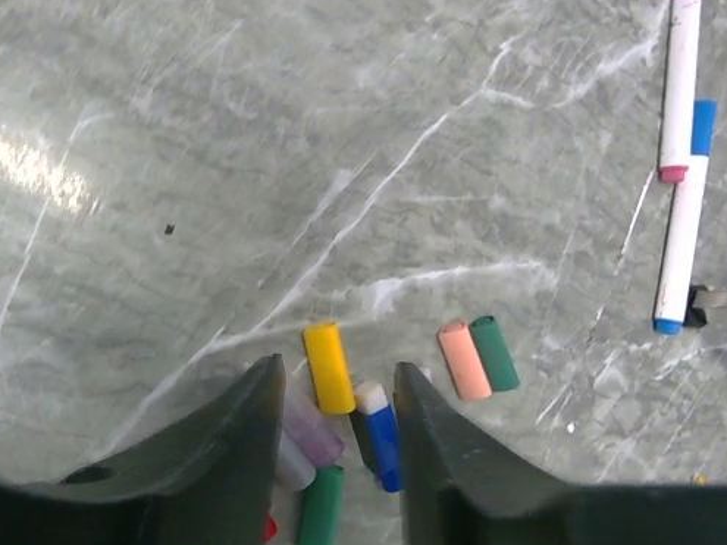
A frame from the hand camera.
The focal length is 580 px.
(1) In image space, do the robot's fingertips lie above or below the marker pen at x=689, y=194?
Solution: below
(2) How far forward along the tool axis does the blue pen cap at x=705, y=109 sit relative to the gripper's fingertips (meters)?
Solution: 0.183
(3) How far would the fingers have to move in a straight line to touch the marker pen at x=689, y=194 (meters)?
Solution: 0.232
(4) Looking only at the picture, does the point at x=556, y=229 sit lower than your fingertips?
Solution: no
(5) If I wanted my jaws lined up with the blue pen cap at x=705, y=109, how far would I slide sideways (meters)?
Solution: 0.179 to the right
